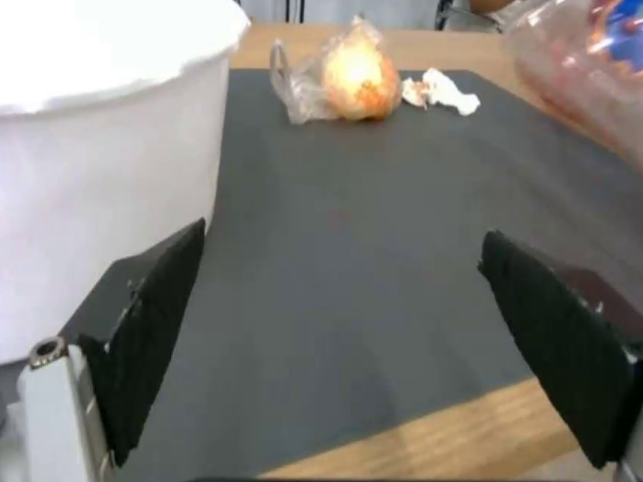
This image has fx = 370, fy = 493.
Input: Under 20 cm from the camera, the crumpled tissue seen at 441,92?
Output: No
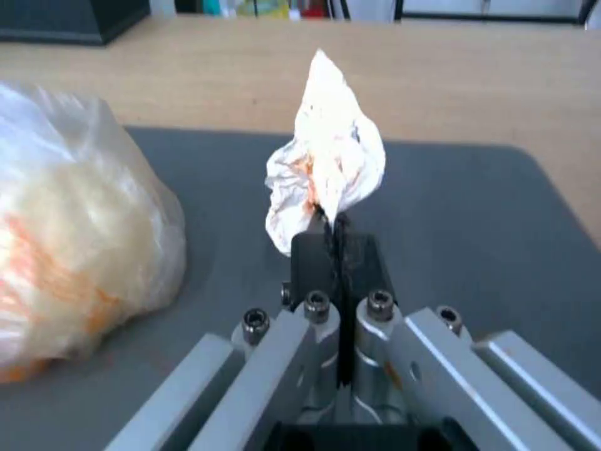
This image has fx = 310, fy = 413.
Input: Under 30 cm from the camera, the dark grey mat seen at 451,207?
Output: Yes
